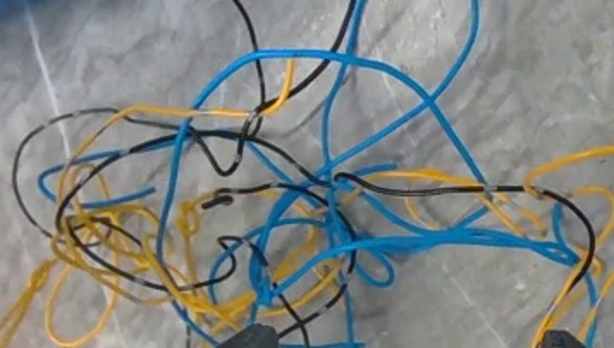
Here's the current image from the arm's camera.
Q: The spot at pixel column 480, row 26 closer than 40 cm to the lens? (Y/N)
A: Y.
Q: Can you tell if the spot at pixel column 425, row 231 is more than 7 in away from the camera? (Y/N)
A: Y.
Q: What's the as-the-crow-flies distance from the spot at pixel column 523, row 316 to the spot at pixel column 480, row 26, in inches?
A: Just about 3.5 in.
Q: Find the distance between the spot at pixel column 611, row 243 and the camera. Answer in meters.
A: Approximately 0.204 m.
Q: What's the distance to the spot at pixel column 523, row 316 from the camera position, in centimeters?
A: Estimated at 22.0 cm.
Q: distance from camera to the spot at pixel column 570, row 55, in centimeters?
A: Looks like 20.5 cm.
